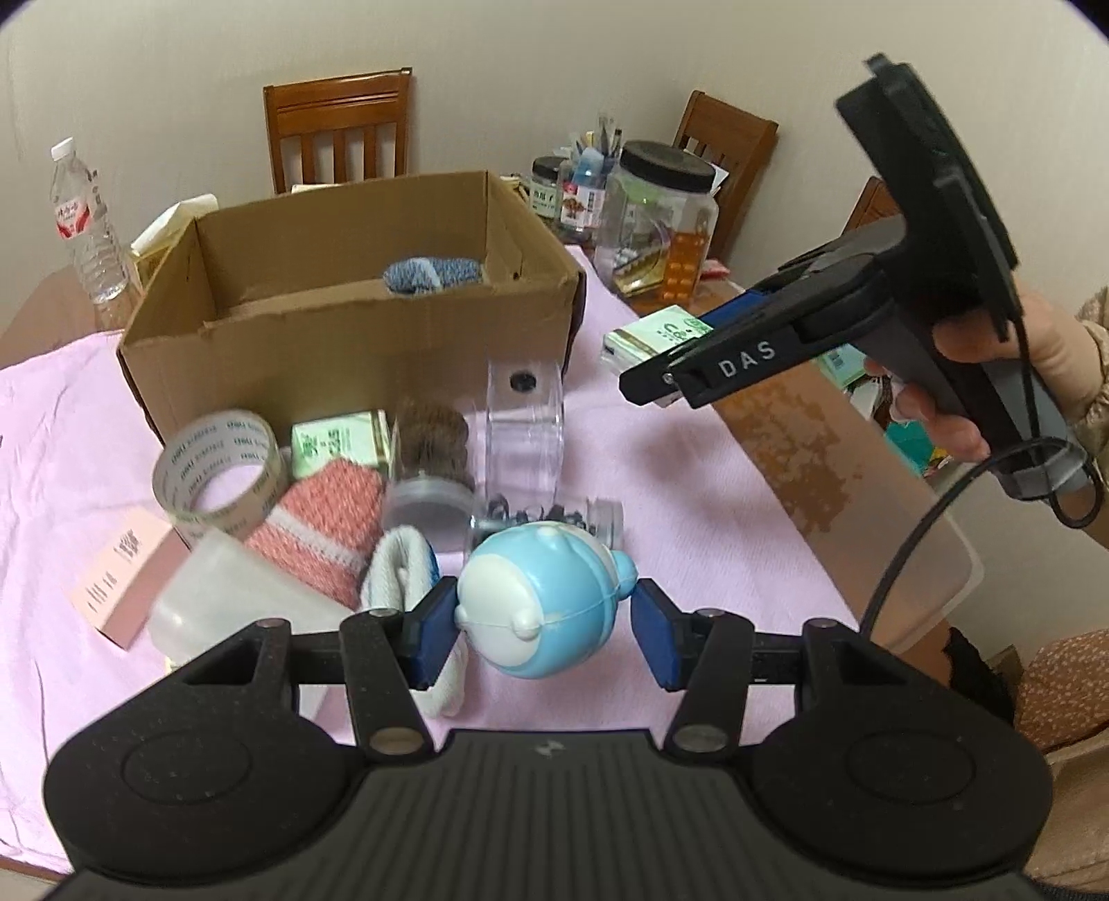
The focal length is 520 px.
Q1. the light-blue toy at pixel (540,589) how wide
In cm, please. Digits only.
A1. 4.2

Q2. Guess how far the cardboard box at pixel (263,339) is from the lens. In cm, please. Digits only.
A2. 24.8

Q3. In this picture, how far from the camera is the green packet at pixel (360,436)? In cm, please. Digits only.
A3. 30.4

